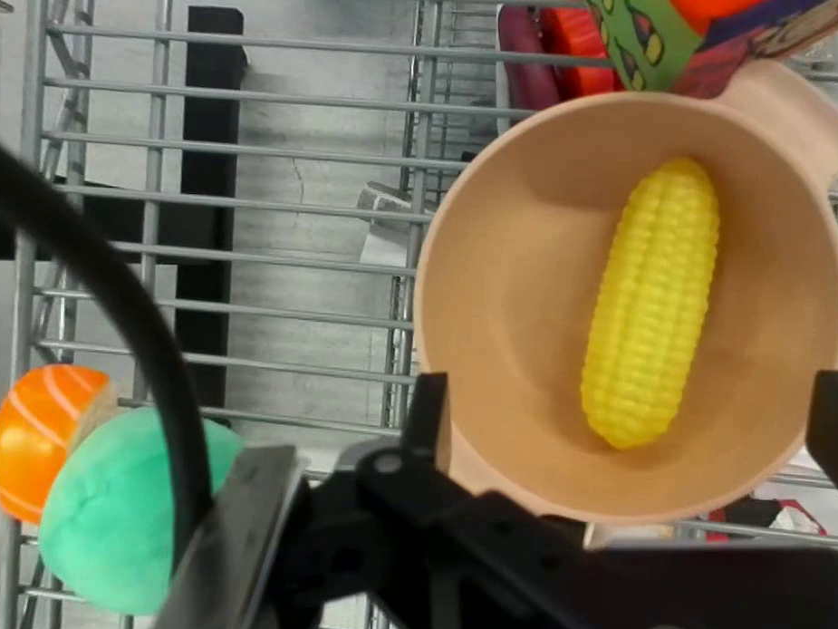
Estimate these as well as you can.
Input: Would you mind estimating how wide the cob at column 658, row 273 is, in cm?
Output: About 3.4 centimetres.
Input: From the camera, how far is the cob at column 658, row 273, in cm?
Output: About 20.6 centimetres.
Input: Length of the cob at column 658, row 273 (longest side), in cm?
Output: About 9.3 centimetres.
